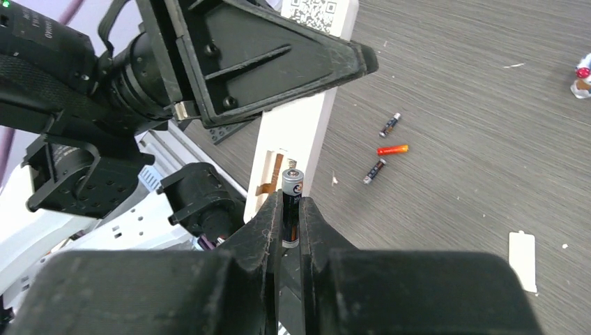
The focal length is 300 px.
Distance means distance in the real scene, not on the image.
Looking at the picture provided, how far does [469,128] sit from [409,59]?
145mm

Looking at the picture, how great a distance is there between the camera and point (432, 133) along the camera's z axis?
1.387ft

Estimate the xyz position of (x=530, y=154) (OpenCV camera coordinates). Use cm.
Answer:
(29.0, -1.7, 37.0)

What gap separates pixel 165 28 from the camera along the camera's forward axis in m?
0.162

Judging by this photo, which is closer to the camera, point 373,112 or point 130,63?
point 130,63

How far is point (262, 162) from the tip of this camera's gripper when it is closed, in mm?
46

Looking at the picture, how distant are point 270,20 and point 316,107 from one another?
0.159ft

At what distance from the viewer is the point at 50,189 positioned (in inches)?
8.84

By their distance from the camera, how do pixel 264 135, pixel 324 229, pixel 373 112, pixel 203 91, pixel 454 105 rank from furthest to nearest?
pixel 373 112 > pixel 454 105 > pixel 264 135 > pixel 203 91 > pixel 324 229

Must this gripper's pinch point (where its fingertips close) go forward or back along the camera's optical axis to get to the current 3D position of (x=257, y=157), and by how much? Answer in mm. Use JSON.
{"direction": "forward", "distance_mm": 38}

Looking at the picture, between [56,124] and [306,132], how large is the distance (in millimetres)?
168

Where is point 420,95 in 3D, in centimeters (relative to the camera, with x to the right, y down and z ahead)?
(18.4, -10.9, 44.7)

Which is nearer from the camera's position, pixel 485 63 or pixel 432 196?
pixel 432 196

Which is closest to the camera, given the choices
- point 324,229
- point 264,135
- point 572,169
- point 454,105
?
point 324,229

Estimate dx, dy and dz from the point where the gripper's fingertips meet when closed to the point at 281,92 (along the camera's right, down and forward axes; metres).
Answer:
(-0.005, -0.056, 0.008)

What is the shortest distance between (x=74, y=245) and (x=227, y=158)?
26.2 centimetres

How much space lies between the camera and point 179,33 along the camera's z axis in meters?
0.158

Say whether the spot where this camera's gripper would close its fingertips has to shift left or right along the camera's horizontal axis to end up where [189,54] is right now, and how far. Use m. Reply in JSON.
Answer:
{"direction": "left", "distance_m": 0.053}

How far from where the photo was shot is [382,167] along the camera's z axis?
0.433m

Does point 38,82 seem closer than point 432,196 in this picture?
Yes

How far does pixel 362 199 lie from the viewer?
0.429 meters

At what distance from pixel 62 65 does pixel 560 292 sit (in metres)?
0.485

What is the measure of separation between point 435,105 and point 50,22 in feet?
1.415

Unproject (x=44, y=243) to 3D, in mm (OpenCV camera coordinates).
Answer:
(-219, 65, 259)

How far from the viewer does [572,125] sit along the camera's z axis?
0.364m

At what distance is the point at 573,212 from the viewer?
1.103 feet

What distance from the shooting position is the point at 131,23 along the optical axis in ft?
1.658
